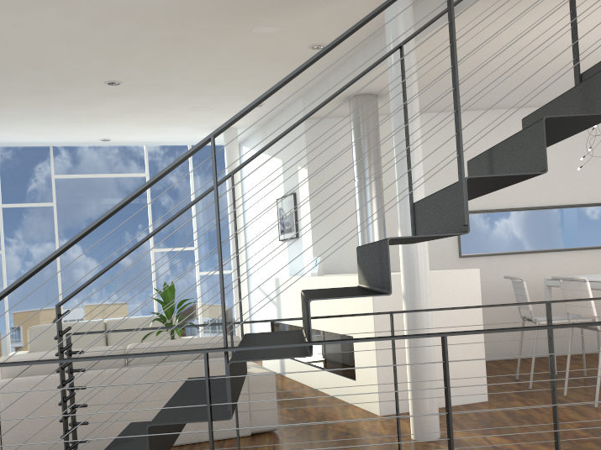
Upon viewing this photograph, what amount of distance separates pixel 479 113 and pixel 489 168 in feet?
12.9

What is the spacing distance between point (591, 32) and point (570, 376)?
8.02 feet

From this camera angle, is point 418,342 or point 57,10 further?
point 57,10

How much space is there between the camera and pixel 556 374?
549cm

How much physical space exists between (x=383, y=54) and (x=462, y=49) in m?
0.52

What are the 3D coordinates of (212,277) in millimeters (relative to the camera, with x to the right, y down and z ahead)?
(-1023, 612, 8660)

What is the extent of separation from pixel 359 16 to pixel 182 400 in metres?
2.82

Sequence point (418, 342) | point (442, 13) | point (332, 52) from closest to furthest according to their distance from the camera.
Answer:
point (442, 13), point (418, 342), point (332, 52)

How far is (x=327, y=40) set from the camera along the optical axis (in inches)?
196

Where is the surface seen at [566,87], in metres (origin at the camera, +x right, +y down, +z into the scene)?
(2.09, -1.08, 5.86)

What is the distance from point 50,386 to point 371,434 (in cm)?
170

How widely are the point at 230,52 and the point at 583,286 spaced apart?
2742 millimetres

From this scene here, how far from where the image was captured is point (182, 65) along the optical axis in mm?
5355

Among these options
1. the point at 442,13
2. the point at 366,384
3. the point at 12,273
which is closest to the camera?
the point at 442,13

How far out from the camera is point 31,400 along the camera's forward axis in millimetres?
3792

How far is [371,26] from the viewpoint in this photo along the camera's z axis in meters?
4.73

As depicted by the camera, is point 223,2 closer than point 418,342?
No

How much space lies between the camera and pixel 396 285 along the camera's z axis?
4.51m

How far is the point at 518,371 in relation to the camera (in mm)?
5366

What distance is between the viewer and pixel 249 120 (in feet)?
24.4

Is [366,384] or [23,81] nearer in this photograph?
[366,384]

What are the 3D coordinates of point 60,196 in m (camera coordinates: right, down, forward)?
(-2.62, -0.31, 8.22)

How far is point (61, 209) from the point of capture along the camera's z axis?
8.21 metres
